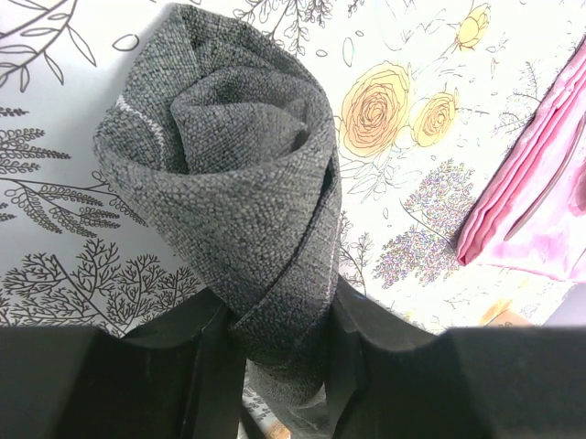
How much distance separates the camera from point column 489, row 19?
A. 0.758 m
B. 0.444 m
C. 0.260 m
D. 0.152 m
D.
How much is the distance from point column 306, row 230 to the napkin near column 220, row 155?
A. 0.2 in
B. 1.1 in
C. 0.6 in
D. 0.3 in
B.
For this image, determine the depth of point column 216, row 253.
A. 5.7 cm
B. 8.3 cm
B.
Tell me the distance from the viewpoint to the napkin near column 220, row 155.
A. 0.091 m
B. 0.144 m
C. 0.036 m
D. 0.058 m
A.
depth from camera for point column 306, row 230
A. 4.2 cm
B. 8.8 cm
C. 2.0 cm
B.
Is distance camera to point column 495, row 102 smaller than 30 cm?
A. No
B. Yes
B.
